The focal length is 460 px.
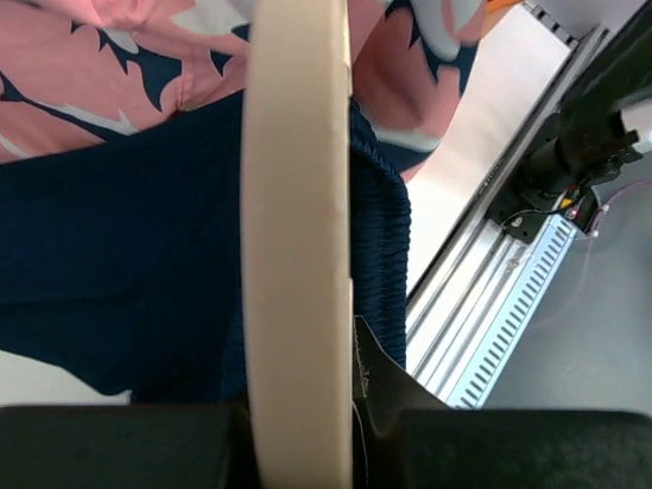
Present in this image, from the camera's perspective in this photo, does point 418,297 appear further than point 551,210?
No

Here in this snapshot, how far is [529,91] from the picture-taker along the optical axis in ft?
2.117

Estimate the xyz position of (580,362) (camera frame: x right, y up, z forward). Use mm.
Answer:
(315, -147, 554)

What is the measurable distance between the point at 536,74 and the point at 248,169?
0.718 metres

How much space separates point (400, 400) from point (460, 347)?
47.1 centimetres

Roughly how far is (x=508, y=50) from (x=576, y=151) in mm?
240

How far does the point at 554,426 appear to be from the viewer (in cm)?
3.2

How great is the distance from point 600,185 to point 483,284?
25.1cm

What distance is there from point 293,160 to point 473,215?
54.5 cm

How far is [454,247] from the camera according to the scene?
0.549 m

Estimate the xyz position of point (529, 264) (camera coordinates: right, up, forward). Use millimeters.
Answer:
(255, -25, 569)

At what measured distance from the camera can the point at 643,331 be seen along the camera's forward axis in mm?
588

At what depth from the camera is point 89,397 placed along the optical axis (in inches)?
16.37

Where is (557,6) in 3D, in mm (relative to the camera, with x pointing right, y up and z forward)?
(369, 380, 730)

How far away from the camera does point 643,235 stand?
63.0 cm

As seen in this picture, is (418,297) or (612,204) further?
(612,204)

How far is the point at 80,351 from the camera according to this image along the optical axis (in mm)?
408

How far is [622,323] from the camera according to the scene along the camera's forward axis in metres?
0.584

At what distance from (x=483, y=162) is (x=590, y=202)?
165 millimetres

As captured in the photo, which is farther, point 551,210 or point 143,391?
point 551,210

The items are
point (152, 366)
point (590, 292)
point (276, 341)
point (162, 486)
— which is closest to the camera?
point (162, 486)

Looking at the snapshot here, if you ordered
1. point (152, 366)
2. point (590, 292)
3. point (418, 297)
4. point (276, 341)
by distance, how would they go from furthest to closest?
point (590, 292) > point (418, 297) > point (152, 366) > point (276, 341)

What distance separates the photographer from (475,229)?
0.564 meters
